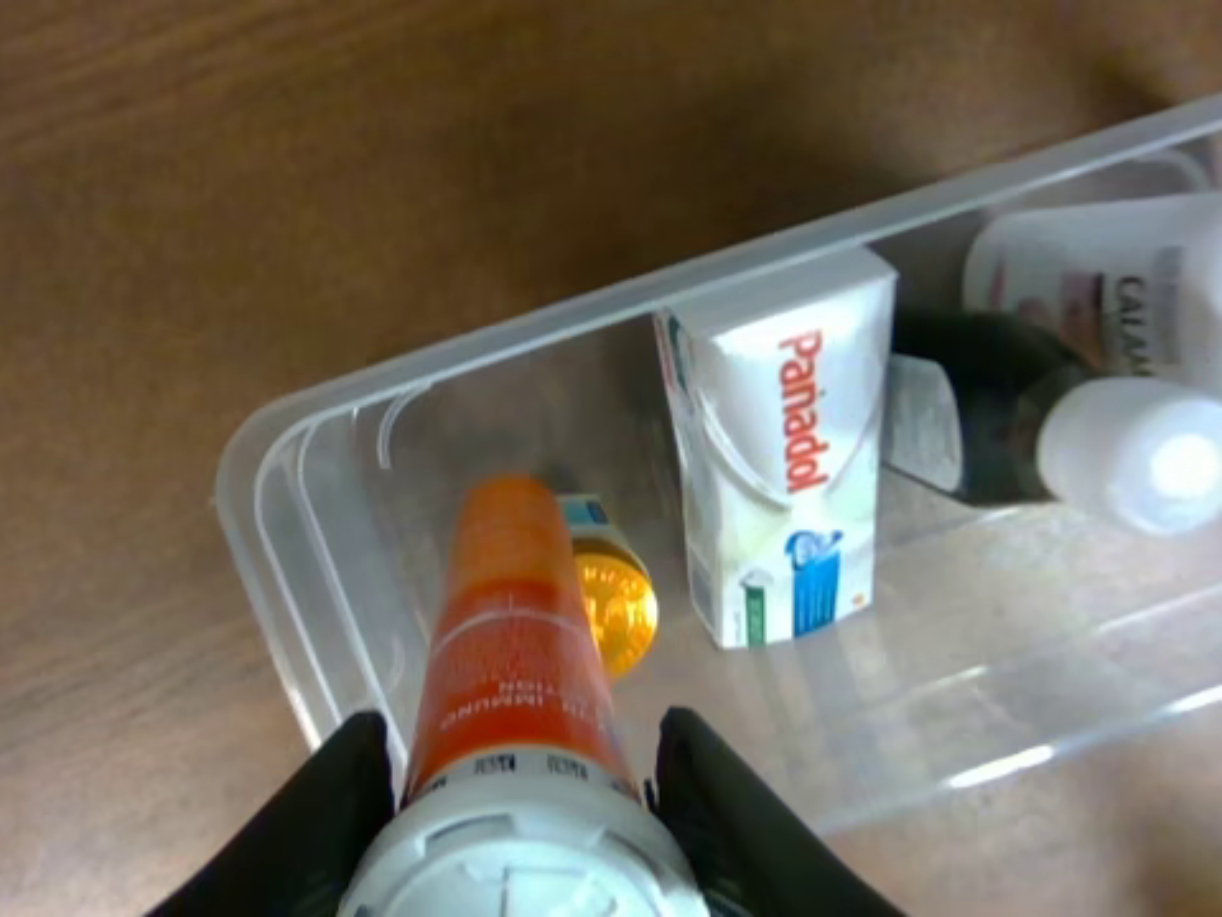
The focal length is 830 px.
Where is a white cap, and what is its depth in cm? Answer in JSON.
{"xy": [1144, 449], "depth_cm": 15.9}
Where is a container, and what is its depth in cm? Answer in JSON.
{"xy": [1065, 638], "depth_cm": 30.1}
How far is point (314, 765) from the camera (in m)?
0.079
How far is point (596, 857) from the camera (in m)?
0.069
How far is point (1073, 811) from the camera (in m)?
0.319
